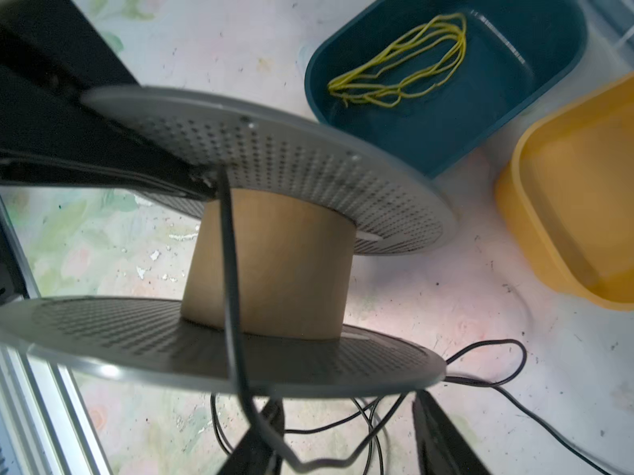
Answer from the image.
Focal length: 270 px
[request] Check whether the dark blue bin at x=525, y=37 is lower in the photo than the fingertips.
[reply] No.
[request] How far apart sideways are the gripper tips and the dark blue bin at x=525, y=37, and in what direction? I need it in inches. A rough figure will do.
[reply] Roughly 8 in right.
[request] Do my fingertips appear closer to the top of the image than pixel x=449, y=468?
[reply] Yes.
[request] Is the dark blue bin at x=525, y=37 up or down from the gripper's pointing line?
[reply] Move the gripper up.
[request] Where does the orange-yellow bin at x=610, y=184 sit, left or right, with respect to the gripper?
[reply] From what I can see, right.
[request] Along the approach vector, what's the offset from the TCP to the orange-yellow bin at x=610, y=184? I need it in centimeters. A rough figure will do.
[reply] Roughly 22 cm.
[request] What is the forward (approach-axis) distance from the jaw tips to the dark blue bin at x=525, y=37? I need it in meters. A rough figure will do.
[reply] 0.29 m forward.
